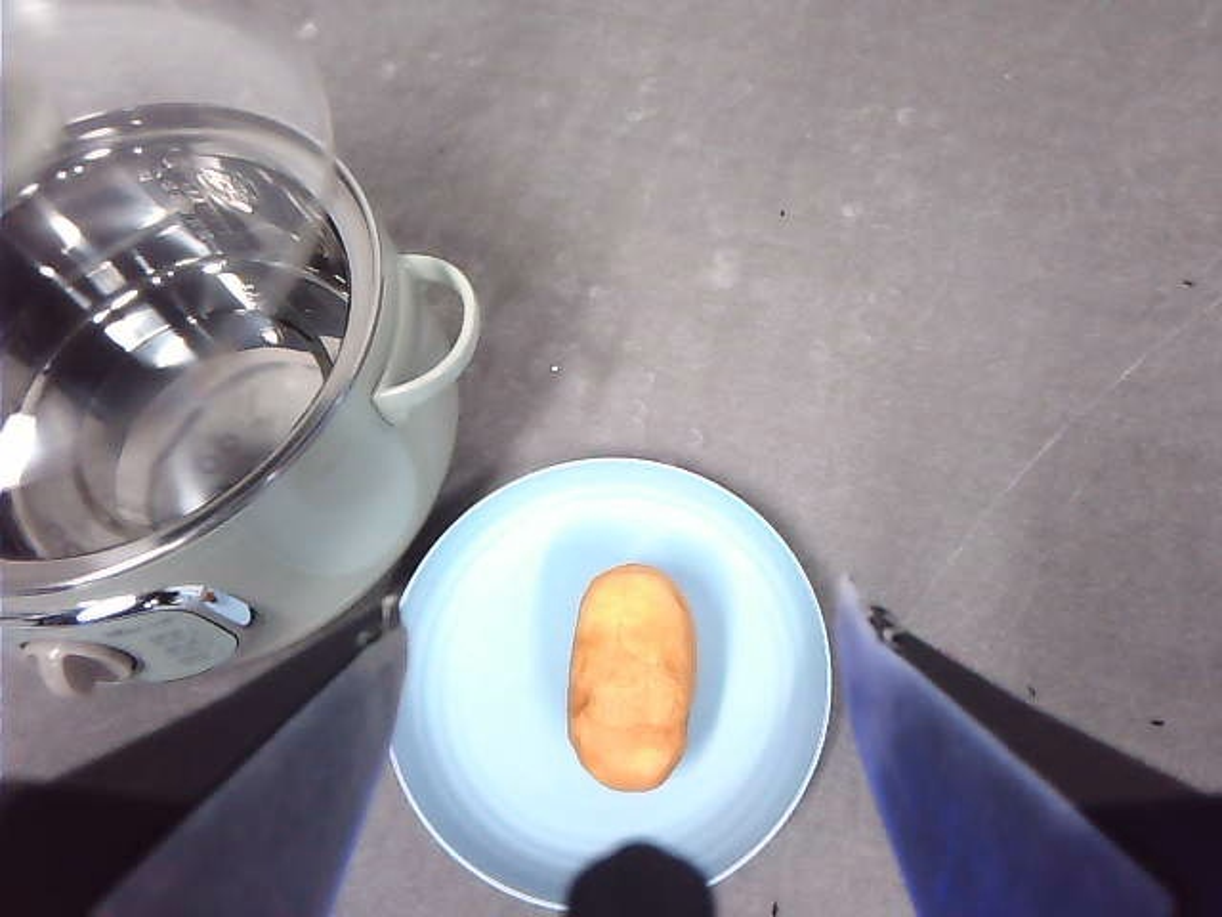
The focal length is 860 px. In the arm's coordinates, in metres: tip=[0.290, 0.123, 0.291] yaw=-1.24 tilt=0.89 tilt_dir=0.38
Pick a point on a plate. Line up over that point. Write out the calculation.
Plate: at (493, 778)
Where the gripper would land: (655, 832)
Offset right in the picture ≈ -0.072 m
Offset up in the picture ≈ 0.022 m
Picture right, in the arm's axes = (cos(yaw), sin(yaw)) = (cos(-1.24), sin(-1.24)) = (0.325, -0.946)
Picture up, in the arm's axes = (-sin(yaw), cos(yaw)) = (0.946, 0.325)
Move = offset right × picture right + offset up × picture up = -0.072 × (0.325, -0.946) + 0.022 × (0.946, 0.325) = (-0.003, 0.075) m
Target = tip + move = (0.290, 0.123) + (-0.003, 0.075) = (0.287, 0.198) m
Distance to move = √((-0.003)² + 0.075²) = 0.075 m
Lined up to begin with (within 0.02 m)? 0.075 ≥ 0.02, so no
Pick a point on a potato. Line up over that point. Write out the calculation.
Potato: at (634, 640)
Where the gripper would land: (655, 832)
Offset right in the picture ≈ -0.007 m
Offset up in the picture ≈ 0.065 m
Picture right, in the arm's axes = (cos(yaw), sin(yaw)) = (cos(-1.24), sin(-1.24)) = (0.325, -0.946)
Picture up, in the arm's axes = (-sin(yaw), cos(yaw)) = (0.946, 0.325)
Move = offset right × picture right + offset up × picture up = -0.007 × (0.325, -0.946) + 0.065 × (0.946, 0.325) = (0.059, 0.028) m
Target = tip + move = (0.290, 0.123) + (0.059, 0.028) = (0.349, 0.151) m
Distance to move = √(0.059² + 0.028²) = 0.065 m
Lined up to begin with (within 0.02 m)? 0.065 ≥ 0.02, so no
